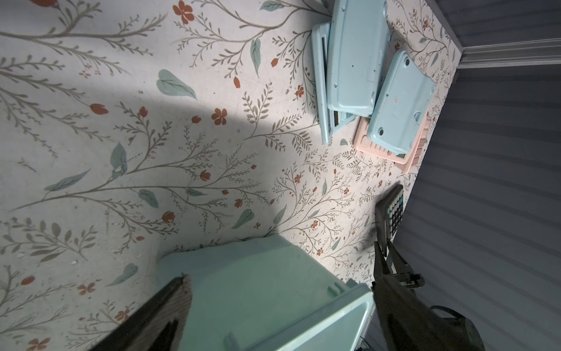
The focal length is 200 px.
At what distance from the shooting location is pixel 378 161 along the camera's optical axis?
1.376ft

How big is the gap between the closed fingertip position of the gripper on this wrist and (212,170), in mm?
150

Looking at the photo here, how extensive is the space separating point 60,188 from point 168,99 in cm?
10.2

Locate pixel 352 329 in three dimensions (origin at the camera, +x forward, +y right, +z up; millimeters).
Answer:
(223, 83, -164)

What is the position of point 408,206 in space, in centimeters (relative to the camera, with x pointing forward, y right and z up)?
(67.5, 44.1, -10.1)

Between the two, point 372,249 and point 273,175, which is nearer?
point 273,175

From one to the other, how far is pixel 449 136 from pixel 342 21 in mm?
587

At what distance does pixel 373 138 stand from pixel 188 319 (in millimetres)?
288

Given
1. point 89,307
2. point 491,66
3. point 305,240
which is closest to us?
point 89,307

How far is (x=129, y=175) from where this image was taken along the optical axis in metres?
0.172

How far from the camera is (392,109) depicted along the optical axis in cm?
28.5

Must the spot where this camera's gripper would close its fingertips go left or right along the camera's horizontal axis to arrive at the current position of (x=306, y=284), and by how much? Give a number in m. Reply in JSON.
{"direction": "right", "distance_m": 0.026}

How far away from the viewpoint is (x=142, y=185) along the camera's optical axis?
18.0 centimetres

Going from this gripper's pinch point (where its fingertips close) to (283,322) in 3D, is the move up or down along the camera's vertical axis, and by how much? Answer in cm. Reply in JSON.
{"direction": "down", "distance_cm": 5.3}

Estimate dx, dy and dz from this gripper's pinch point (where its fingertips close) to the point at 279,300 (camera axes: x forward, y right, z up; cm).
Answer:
(7.3, 0.0, -5.0)

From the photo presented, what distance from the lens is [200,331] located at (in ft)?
0.448

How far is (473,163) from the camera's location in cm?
54.5

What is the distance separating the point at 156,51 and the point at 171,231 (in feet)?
0.521

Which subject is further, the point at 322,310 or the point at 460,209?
the point at 460,209

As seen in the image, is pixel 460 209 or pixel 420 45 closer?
pixel 420 45

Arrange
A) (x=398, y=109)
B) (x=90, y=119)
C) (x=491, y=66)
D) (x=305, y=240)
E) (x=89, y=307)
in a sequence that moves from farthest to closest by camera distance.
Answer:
1. (x=491, y=66)
2. (x=305, y=240)
3. (x=398, y=109)
4. (x=89, y=307)
5. (x=90, y=119)

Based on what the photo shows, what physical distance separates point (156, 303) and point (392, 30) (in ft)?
1.379

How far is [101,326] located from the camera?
198 millimetres

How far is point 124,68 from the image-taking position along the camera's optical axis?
14.9 centimetres

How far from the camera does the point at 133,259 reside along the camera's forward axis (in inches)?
7.71

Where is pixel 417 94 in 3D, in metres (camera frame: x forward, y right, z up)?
(0.303, 0.212, 0.116)

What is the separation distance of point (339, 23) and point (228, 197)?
0.698 feet
